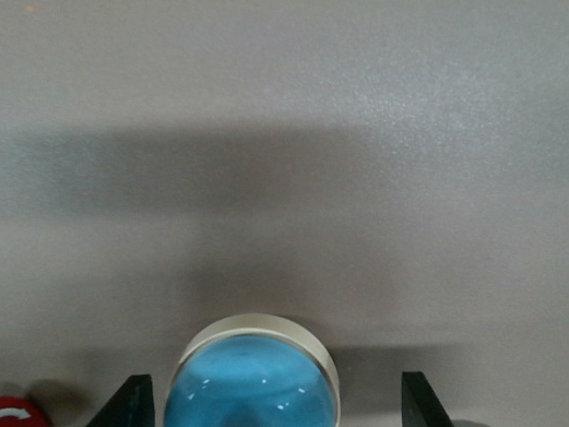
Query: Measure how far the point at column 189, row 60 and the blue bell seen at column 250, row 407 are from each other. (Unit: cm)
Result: About 11.3 centimetres.
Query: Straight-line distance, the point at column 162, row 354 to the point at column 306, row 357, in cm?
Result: Around 5.7 centimetres, point to point.
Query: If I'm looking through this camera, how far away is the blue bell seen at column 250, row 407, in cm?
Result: Depth: 12.6 centimetres.
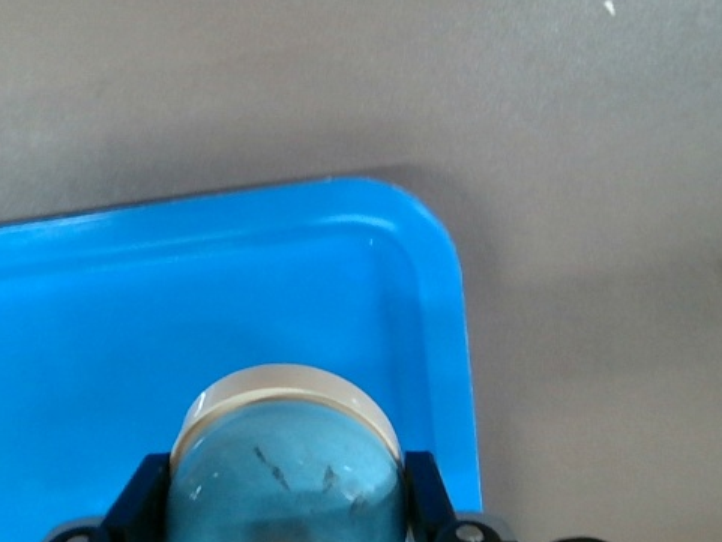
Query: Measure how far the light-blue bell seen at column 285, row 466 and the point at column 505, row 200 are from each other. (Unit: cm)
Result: About 13.5 centimetres.
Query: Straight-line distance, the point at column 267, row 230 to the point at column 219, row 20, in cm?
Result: Around 7.9 centimetres, point to point.
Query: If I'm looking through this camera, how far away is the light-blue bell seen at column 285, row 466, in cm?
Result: Depth: 11.9 centimetres.
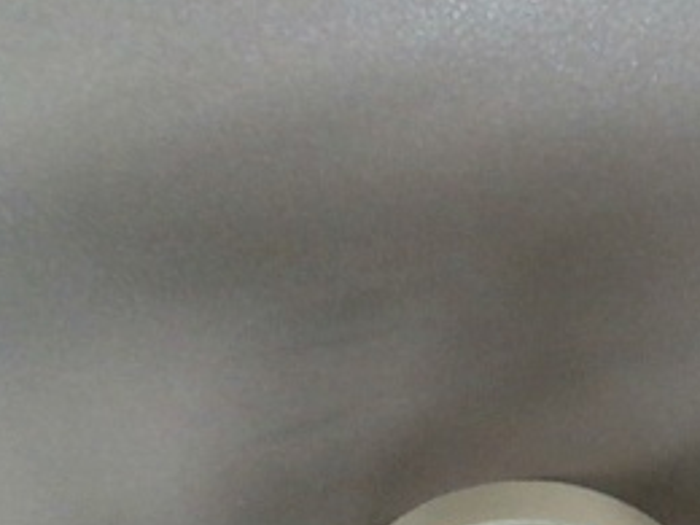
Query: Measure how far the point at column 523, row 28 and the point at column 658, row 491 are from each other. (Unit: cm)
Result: About 6.6 centimetres.
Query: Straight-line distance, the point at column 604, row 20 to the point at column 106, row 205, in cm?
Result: Around 7.0 centimetres, point to point.
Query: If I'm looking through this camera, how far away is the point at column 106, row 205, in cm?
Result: Depth: 14.7 centimetres.
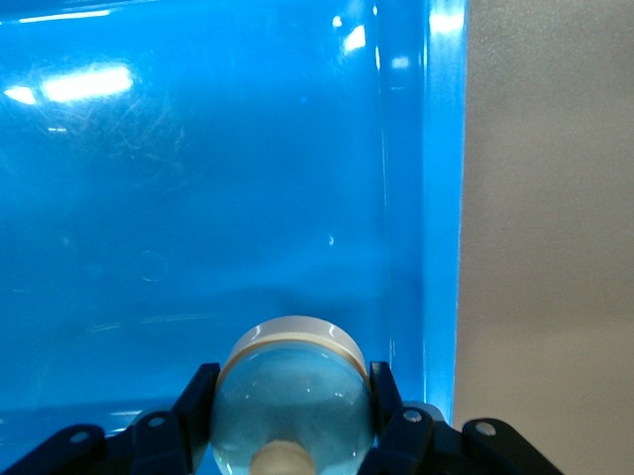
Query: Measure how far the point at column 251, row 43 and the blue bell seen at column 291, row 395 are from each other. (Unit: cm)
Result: About 12.8 centimetres.
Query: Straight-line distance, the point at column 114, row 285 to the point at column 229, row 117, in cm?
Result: Around 10.3 centimetres, point to point.
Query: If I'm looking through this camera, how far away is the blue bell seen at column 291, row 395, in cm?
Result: Depth: 12.3 centimetres.
